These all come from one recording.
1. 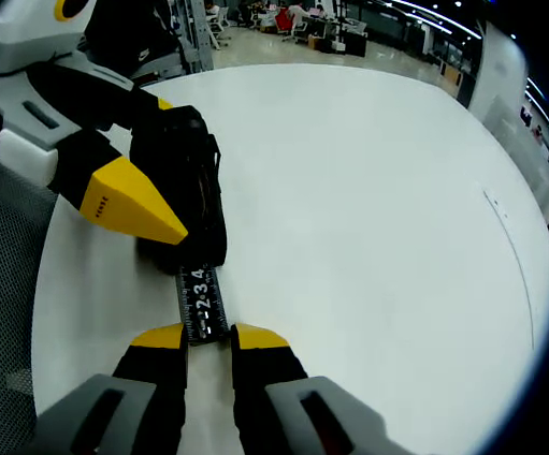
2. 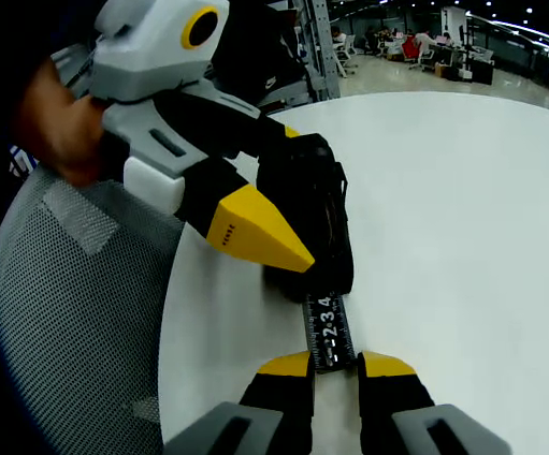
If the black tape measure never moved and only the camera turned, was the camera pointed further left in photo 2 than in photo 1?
yes
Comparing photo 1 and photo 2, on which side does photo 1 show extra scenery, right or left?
right
